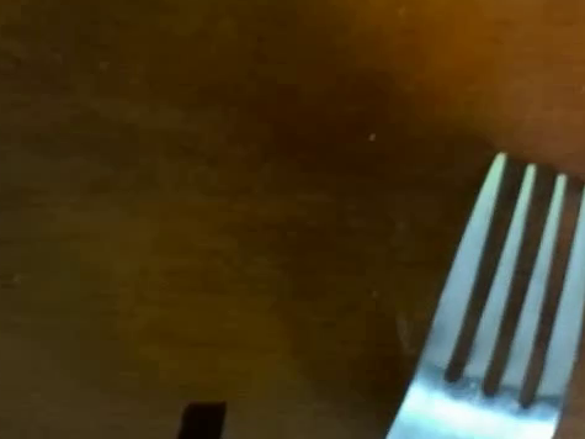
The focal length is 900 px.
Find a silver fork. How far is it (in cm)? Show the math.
Position in the image: (477, 435)
Edges: (412, 378), (554, 431)
Span in the image = √((554 − 412)² + (431 − 378)²) = 152 px
Actual span ≈ 2.7 cm
Depth = focal length × actual span ÷ span in the image = 900 × 2.7 ÷ 152 = 16.0 cm
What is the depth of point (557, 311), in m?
0.16
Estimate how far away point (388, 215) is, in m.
0.17
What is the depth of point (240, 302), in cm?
16.9
